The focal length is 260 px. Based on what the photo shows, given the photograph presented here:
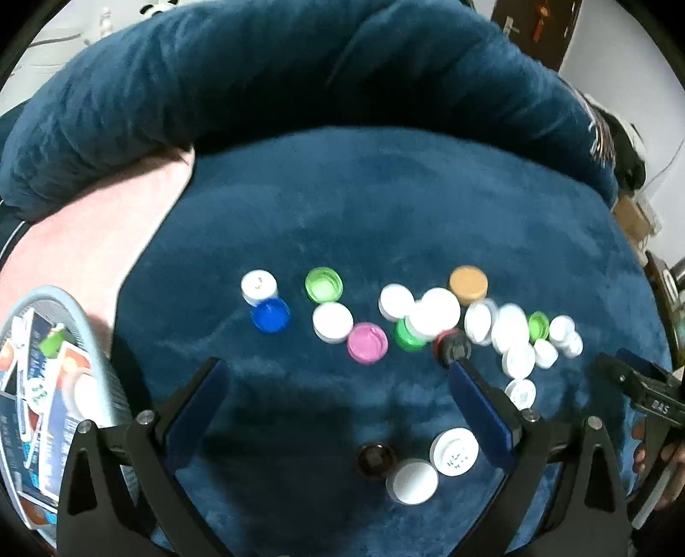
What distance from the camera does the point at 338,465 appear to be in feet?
0.520

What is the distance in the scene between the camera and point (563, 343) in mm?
195

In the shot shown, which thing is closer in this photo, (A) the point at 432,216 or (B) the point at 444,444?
(B) the point at 444,444

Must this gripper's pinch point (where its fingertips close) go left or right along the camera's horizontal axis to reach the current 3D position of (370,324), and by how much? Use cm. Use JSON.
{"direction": "right", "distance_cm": 2.4}

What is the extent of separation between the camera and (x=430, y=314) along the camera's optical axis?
20.3 cm

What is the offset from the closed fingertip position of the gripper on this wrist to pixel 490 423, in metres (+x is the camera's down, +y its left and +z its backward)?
(0.012, -0.050, 0.061)

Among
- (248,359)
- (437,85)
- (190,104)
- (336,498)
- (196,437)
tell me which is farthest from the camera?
(437,85)

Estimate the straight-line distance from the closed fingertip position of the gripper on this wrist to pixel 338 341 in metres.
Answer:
0.069

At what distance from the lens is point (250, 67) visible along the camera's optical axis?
244 mm

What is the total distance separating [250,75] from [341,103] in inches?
6.28

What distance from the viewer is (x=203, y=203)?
0.296 m

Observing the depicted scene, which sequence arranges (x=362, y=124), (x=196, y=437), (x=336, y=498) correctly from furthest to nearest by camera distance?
1. (x=362, y=124)
2. (x=336, y=498)
3. (x=196, y=437)

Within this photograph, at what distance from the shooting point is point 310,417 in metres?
0.175

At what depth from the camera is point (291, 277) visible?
0.780 ft

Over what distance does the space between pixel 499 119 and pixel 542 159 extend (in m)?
0.181

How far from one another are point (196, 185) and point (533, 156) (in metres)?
0.677

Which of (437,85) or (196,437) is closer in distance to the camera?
(196,437)

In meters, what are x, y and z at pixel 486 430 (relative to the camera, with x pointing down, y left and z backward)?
(0.050, -0.050, -0.071)

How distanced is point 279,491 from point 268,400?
0.073 meters

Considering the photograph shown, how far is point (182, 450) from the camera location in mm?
62

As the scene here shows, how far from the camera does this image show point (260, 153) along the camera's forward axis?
359 millimetres

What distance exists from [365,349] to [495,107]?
1.590ft

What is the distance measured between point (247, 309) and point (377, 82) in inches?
14.82

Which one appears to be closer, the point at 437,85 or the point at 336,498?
the point at 336,498

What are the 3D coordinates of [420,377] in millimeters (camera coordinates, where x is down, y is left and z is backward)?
(72, -62, -192)

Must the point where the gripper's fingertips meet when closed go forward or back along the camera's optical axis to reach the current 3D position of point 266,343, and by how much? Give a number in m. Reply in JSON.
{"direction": "forward", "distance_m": 0.069}

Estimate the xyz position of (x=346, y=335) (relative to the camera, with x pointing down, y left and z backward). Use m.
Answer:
(0.038, -0.003, -0.197)
